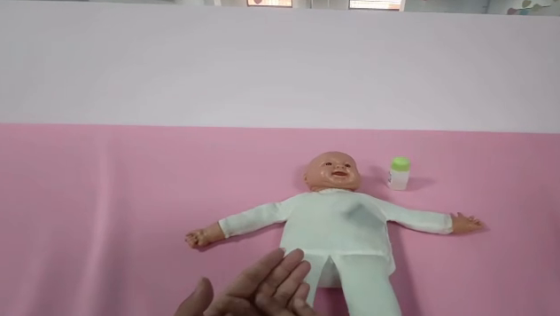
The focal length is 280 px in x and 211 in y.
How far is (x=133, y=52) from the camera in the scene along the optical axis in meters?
1.881

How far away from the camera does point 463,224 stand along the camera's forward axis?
47.8 cm

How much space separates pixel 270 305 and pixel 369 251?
16.3 centimetres

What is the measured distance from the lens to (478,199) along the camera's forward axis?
0.551 metres

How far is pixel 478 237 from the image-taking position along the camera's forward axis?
451 mm

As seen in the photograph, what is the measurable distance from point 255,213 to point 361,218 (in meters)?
0.185

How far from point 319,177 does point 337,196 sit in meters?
0.055

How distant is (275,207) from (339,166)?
0.154 m

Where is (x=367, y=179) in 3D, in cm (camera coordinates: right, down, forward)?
(20.9, 6.8, 65.2)

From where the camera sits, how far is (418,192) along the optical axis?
58.8 centimetres

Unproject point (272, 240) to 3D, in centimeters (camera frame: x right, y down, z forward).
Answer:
(-0.7, 18.2, 51.2)

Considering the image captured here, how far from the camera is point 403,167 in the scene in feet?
1.896

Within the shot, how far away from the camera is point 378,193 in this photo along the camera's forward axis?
603 millimetres

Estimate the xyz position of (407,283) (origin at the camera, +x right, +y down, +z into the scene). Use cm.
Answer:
(18.2, 23.4, 40.5)

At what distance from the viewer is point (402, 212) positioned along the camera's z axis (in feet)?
1.597

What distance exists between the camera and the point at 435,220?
47.1 cm
